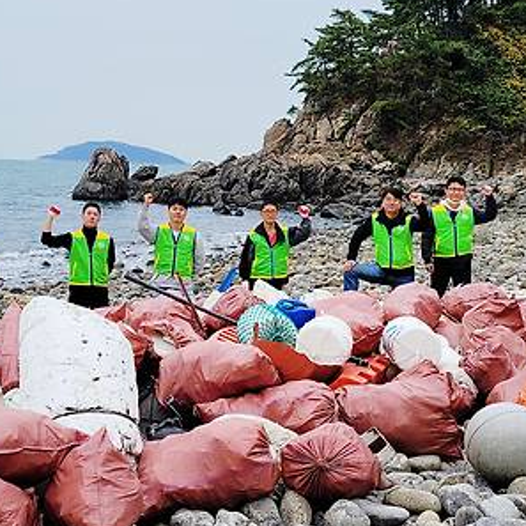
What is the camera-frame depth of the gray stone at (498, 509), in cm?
387.4
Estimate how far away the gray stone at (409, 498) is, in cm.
403.1
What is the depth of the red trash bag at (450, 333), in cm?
642.4
